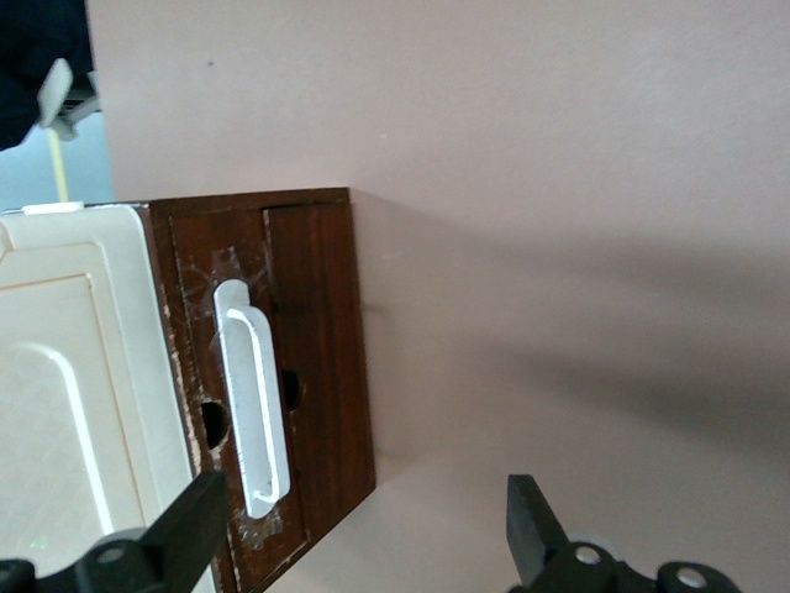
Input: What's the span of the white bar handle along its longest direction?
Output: Approximately 203mm.
